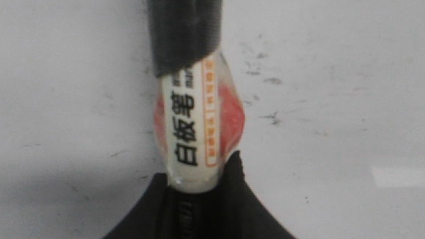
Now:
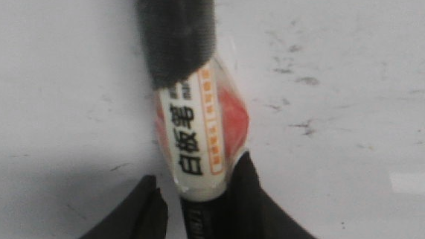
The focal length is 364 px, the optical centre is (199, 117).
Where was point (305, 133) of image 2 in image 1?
[272, 123]
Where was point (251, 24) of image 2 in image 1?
[227, 36]
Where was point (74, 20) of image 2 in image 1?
[82, 33]
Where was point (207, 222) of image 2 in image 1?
moved
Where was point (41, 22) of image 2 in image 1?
[55, 35]
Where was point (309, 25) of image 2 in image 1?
[272, 37]
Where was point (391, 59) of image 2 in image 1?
[337, 64]
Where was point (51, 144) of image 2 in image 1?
[62, 136]
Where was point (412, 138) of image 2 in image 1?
[357, 126]
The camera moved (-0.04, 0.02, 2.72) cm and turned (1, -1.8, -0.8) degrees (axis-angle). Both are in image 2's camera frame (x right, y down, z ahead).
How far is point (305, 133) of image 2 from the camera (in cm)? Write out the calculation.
Match in image 1: (272, 123)
Lens distortion: small
Without the rotation = (272, 123) rotated by (-1, 1.8, 0.8) degrees = (284, 131)
Parallax in x = 284 - 305 = -21 px
Pixels from centre = 284 - 199 = 85 px
Depth = (focal length * move right - pixels from centre * move ahead) / parallax = (364 * (-0.04) - 85 * 2.72) / (-21) = (-14.56 - 231.2) / (-21) = -245.76 / (-21) = 11.7 cm
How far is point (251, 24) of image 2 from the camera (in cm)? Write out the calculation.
Match in image 1: (227, 36)
Lens distortion: small
Without the rotation = (227, 36) rotated by (-1, 1.8, 0.8) degrees = (239, 43)
Parallax in y = 43 - 24 = 19 px
Pixels from centre = 43 - 117 = -74 px
Depth = (focal length * move down - pixels from centre * move ahead) / parallax = (364 * 0.02 - (-74) * 2.72) / 19 = (7.28 - (-201.28)) / 19 = 208.56 / 19 = 11.0 cm
